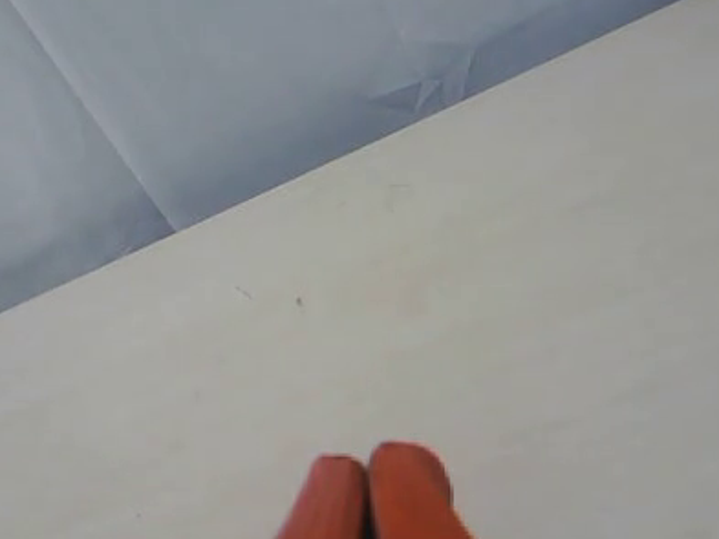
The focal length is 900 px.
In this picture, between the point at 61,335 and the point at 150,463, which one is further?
the point at 61,335

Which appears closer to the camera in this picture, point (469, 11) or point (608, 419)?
point (608, 419)

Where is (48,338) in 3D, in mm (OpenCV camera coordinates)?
(-222, 50, 646)

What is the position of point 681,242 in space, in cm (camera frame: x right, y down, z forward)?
(15.5, -1.3, 43.5)

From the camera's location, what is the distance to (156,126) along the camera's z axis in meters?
0.707

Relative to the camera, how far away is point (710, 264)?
1.353 feet

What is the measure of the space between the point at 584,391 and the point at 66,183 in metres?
0.493

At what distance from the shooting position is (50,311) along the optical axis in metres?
0.683

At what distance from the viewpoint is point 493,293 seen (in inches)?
18.32

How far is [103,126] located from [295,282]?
24.4cm

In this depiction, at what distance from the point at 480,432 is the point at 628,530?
8.5cm

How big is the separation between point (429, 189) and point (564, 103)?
0.110m

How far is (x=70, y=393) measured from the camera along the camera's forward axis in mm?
570

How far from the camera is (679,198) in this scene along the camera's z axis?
46.4 cm

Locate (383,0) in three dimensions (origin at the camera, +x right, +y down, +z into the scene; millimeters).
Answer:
(18, -198, 668)

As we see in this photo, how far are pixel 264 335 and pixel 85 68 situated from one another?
28.4 cm

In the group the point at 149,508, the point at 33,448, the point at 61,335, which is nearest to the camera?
the point at 149,508

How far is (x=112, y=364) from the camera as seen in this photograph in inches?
22.74

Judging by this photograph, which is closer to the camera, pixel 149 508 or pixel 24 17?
pixel 149 508

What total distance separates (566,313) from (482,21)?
0.332 metres

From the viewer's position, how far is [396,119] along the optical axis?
2.361ft

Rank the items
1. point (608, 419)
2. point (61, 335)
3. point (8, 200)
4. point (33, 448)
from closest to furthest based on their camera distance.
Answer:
1. point (608, 419)
2. point (33, 448)
3. point (61, 335)
4. point (8, 200)

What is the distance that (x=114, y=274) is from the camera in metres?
0.690
